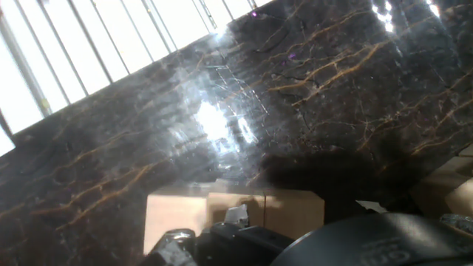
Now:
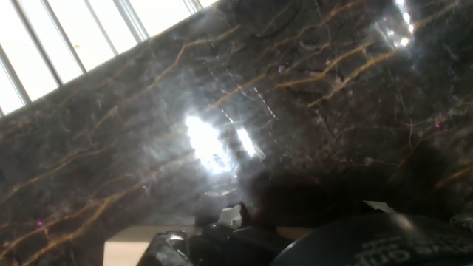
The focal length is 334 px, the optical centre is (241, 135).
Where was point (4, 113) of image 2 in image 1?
[71, 102]
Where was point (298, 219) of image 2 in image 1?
[280, 187]
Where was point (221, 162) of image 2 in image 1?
[226, 144]
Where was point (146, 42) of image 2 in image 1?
[175, 53]
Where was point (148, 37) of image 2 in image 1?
[176, 49]
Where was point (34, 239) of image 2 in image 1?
[92, 193]
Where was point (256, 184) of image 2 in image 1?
[251, 161]
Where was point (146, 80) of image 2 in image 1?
[174, 82]
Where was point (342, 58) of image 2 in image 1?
[319, 70]
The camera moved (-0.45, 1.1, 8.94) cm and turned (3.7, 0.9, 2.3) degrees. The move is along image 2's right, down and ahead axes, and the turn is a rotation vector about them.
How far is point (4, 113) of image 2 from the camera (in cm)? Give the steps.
In image 1: (71, 102)
Lens distortion: small
Corrected for the turn = (71, 102) rotated by (-3.7, -0.9, -2.3) degrees = (64, 130)
Parallax in x = 64 - 4 = 60 px
Pixels from centre = 64 - 241 = -177 px
Depth = (focal length * move right - pixels from centre * move ahead) / parallax = (334 * (-0.45) - (-177) * 8.94) / 60 = (-150.3 - (-1582.38)) / 60 = 1432.08 / 60 = 23.9 cm
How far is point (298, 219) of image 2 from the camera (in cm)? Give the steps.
In image 1: (280, 187)
Lens distortion: small
Corrected for the turn = (280, 187) rotated by (-3.7, -0.9, -2.3) degrees = (278, 208)
Parallax in x = 278 - 298 = -20 px
Pixels from centre = 278 - 241 = 37 px
Depth = (focal length * move right - pixels from centre * move ahead) / parallax = (334 * (-0.45) - 37 * 8.94) / (-20) = (-150.3 - 330.78) / (-20) = -481.08 / (-20) = 24.1 cm
